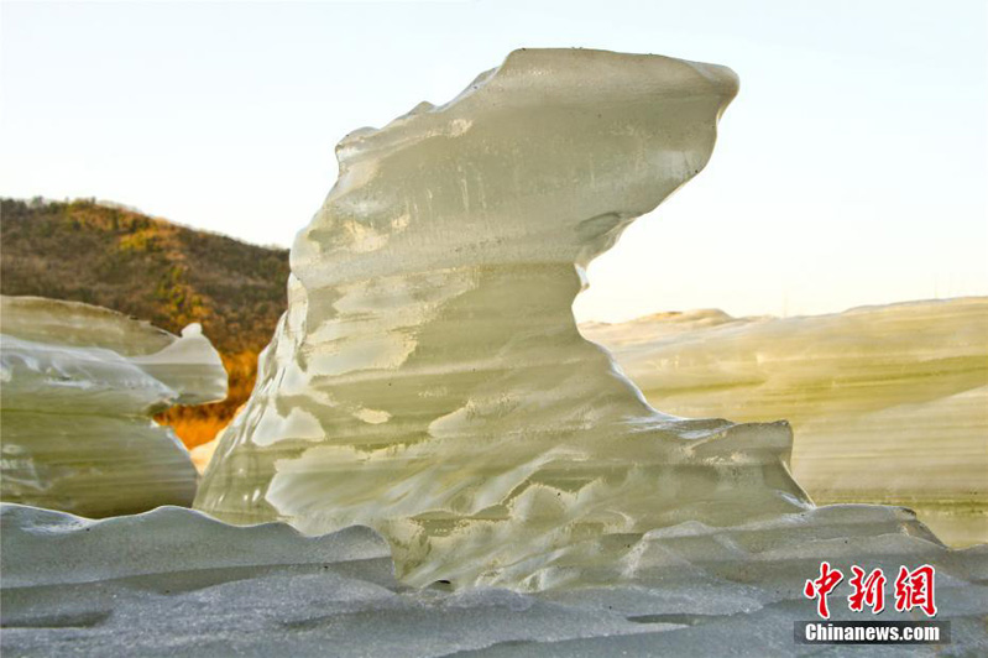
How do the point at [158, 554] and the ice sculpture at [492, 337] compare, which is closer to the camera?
The point at [158, 554].
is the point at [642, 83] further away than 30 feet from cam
Nope.
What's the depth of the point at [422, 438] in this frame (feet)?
Roughly 13.9 feet.
